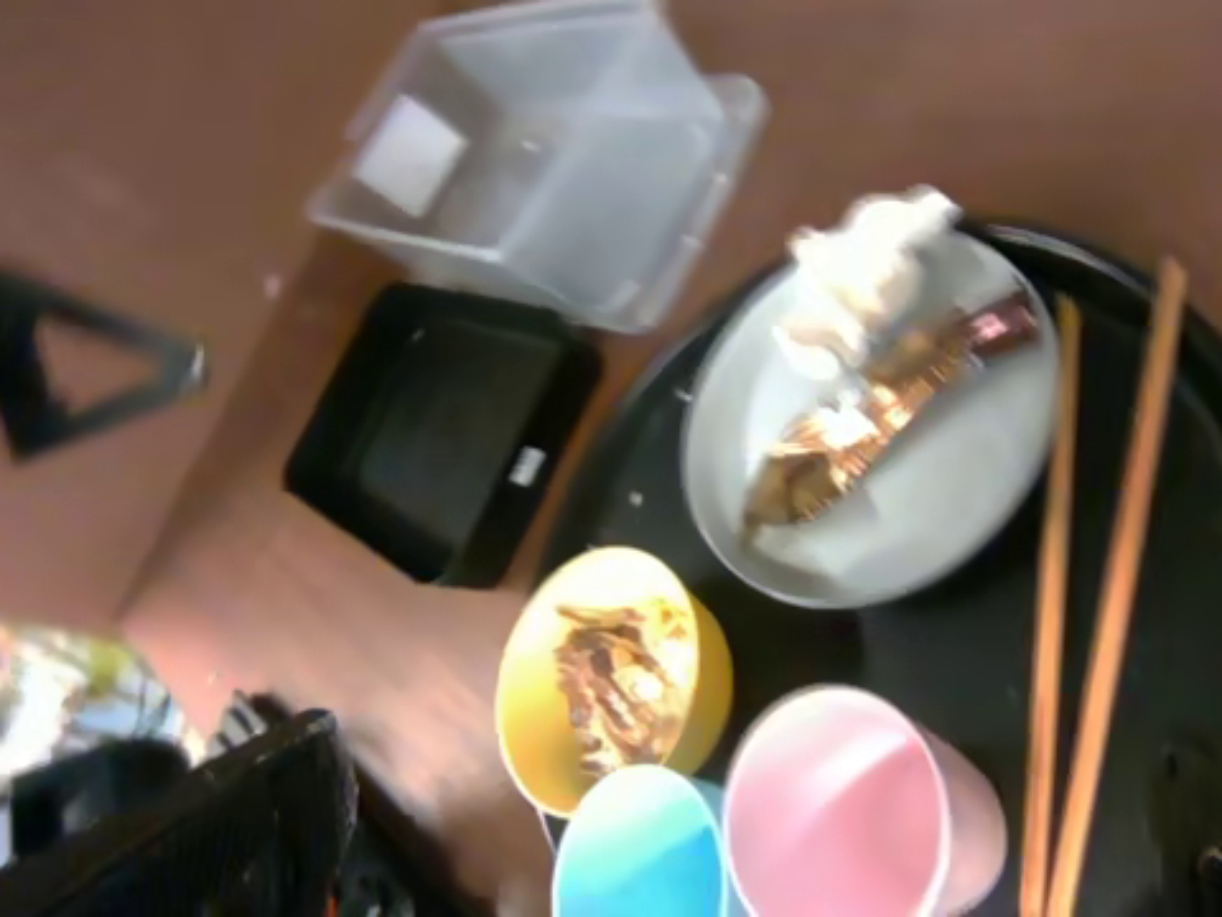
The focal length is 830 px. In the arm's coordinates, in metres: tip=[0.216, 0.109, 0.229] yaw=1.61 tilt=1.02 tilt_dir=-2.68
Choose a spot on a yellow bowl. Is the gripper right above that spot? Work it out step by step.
Yellow bowl: at (609, 576)
Spot straight below the gripper: (1138, 832)
Offset right in the picture ≈ -0.213 m
Offset up in the picture ≈ 0.116 m
Picture right, in the arm's axes = (cos(yaw), sin(yaw)) = (cos(1.61), sin(1.61)) = (-0.039, 0.999)
Picture up, in the arm's axes = (-sin(yaw), cos(yaw)) = (-0.999, -0.039)
Move = offset right × picture right + offset up × picture up = -0.213 × (-0.039, 0.999) + 0.116 × (-0.999, -0.039) = (-0.108, -0.217) m
Target = tip + move = (0.216, 0.109) + (-0.108, -0.217) = (0.108, -0.108) m
Length of the move = √((-0.108)² + (-0.217)²) = 0.242 m
Lined up (within 0.02 m)? 0.242 ≥ 0.02, so no
